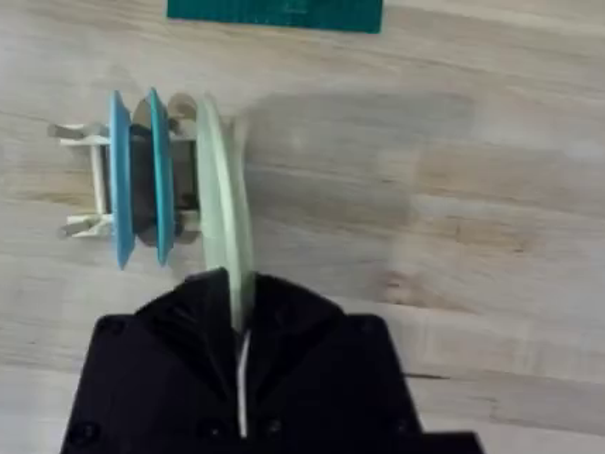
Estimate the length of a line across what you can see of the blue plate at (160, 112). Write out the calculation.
Physical size ≈ 9.5 cm
Edges: (158, 97), (167, 256)
Apparent size = √((167 − 158)² + (256 − 97)²) = 159 px
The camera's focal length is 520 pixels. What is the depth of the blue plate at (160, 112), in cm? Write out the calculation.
Depth = focal length × physical size ÷ apparent size = 520 × 9.5 ÷ 159 = 31.1 cm
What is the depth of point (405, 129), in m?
0.40
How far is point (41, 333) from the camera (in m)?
0.42
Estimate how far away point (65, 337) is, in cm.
41.7
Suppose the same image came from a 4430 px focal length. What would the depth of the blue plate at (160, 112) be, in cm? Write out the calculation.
Depth = focal length × physical size ÷ apparent size = 4430 × 9.5 ÷ 159 = 264.7 cm
